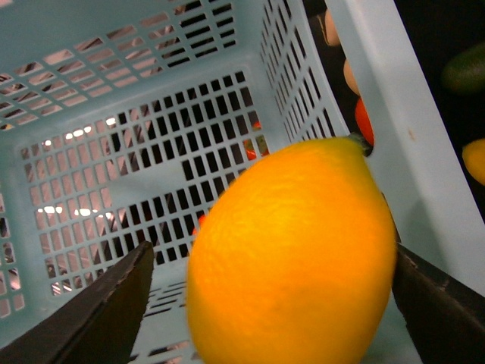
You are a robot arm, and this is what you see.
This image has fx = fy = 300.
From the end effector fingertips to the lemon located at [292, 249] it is 2.6 centimetres.
